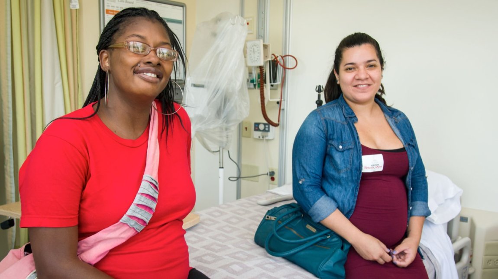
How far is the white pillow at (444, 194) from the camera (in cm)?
181.2
